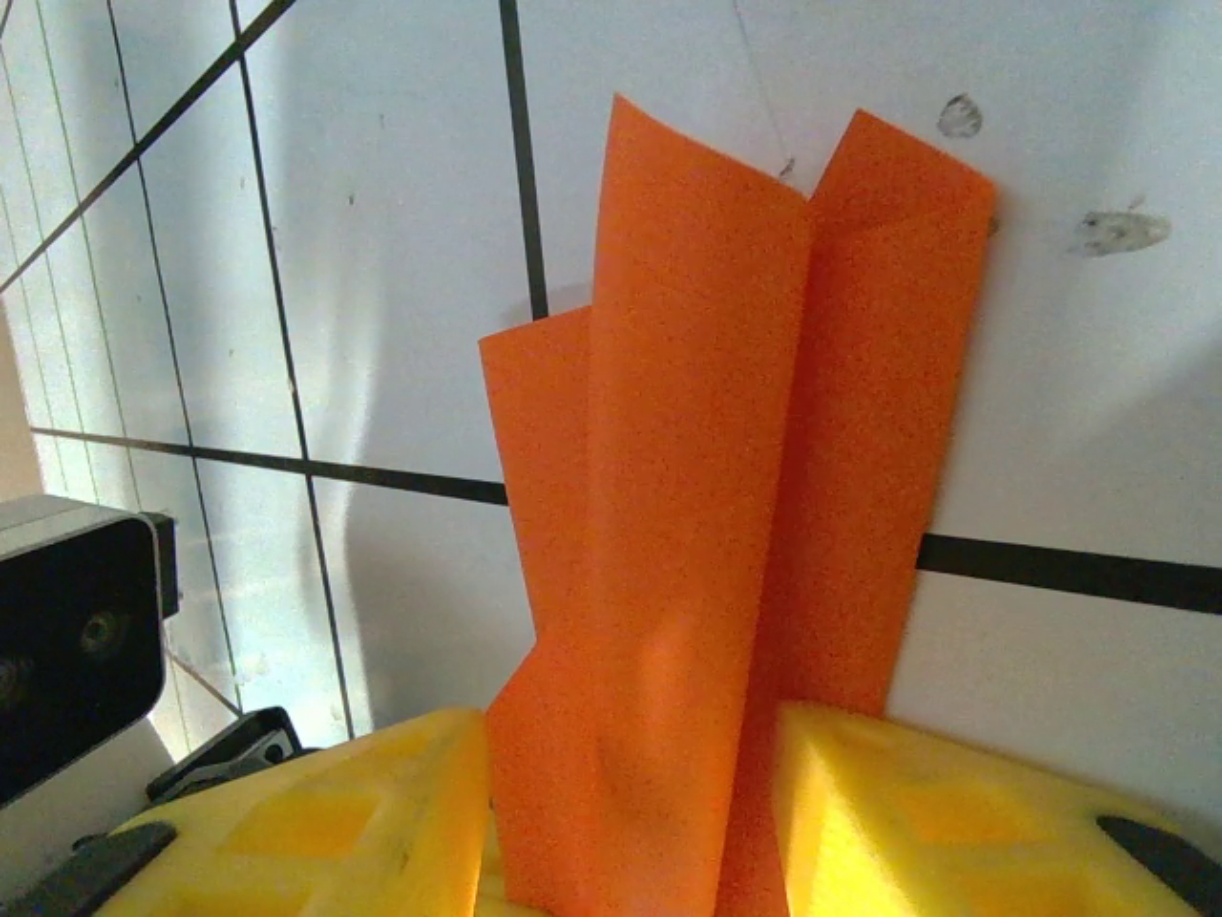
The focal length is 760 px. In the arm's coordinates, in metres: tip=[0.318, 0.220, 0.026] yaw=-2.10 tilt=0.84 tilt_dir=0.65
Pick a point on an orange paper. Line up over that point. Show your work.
Orange paper: at (655, 419)
Where the gripper would land: (627, 745)
Error right in the image ≈ 0.006 m
Error up in the image ≈ 0.041 m
Image right, in the arm's axes = (cos(yaw), sin(yaw)) = (cos(-2.10), sin(-2.10)) = (-0.505, -0.863)
Image up, in the arm's axes = (-sin(yaw), cos(yaw)) = (0.863, -0.505)
Move = error right × image right + error up × image up = 0.006 × (-0.505, -0.863) + 0.041 × (0.863, -0.505) = (0.032, -0.026) m
Goal = tip + move = (0.318, 0.220) + (0.032, -0.026) = (0.350, 0.194) m
Distance to move = √(0.032² + (-0.026)²) = 0.041 m
Lined up already (within 0.02 m)? 0.041 ≥ 0.02, so no
